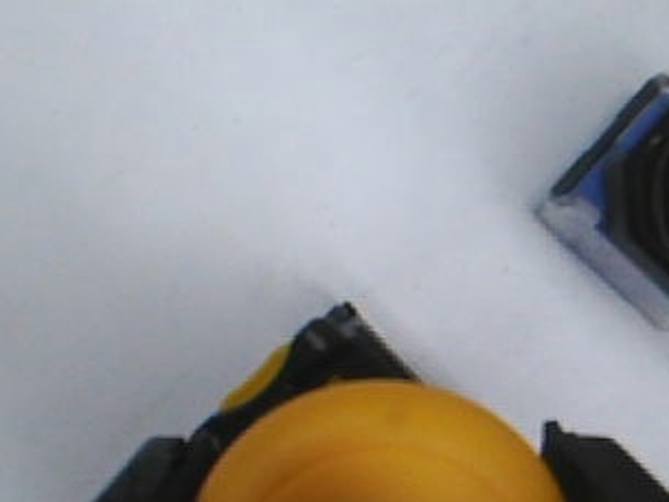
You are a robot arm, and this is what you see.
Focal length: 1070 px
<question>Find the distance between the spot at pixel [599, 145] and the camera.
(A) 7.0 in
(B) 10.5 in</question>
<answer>(A)</answer>
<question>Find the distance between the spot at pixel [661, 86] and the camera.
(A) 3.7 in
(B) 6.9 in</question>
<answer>(B)</answer>
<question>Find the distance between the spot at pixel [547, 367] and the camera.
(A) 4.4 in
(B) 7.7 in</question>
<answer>(B)</answer>
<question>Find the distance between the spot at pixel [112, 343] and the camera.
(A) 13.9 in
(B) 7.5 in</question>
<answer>(B)</answer>
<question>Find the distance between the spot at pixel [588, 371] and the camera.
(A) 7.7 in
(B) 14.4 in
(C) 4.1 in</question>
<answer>(A)</answer>
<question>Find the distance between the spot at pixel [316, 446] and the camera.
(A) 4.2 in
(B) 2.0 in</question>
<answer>(A)</answer>
